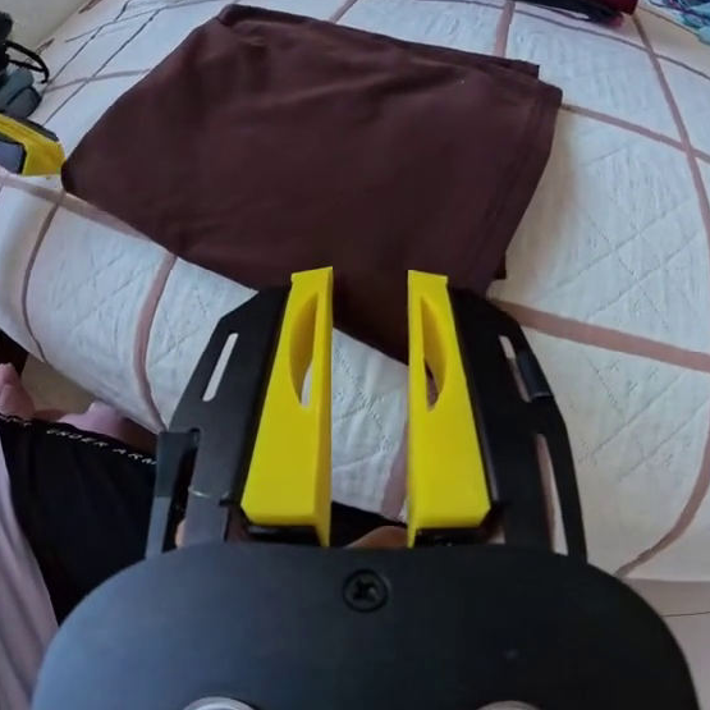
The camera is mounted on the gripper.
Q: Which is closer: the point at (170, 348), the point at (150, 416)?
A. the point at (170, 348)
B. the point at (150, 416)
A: A
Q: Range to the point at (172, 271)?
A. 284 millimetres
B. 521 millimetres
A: A
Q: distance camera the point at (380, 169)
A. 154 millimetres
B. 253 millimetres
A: B
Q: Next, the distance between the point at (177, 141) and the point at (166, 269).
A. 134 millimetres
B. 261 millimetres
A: A
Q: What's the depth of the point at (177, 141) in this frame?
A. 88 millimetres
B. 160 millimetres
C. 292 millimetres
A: C
